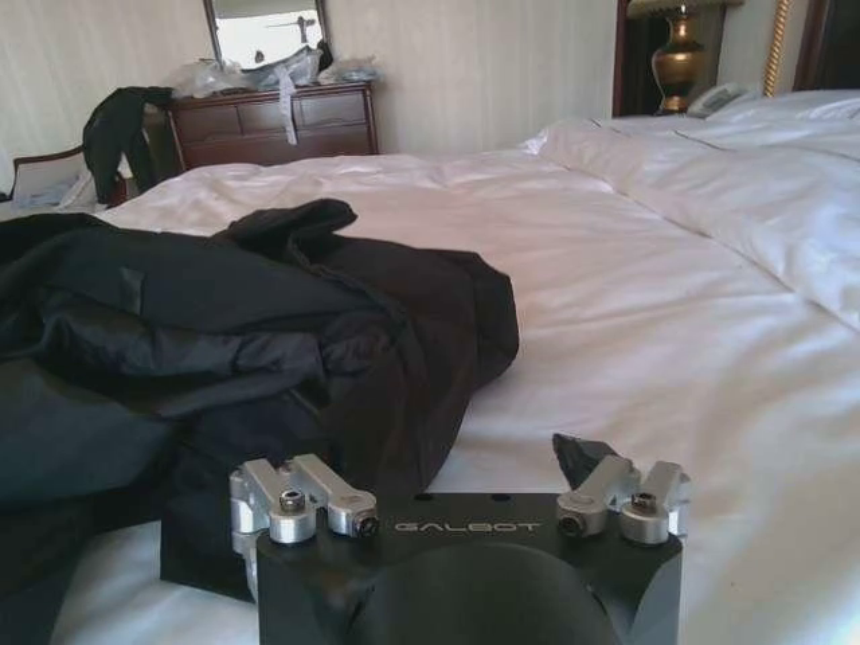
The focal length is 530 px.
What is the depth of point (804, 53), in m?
1.733
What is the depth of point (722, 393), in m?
0.320
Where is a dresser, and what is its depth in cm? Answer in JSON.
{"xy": [234, 128], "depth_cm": 296.9}
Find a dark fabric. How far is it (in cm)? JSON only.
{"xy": [114, 126], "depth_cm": 263.3}
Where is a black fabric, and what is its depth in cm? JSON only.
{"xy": [168, 359], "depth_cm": 23.0}
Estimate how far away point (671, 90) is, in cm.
224.2
